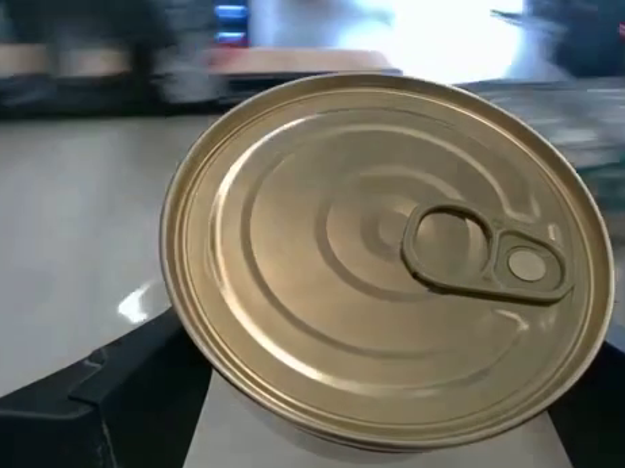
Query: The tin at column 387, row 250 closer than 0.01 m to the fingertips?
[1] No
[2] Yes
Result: 1
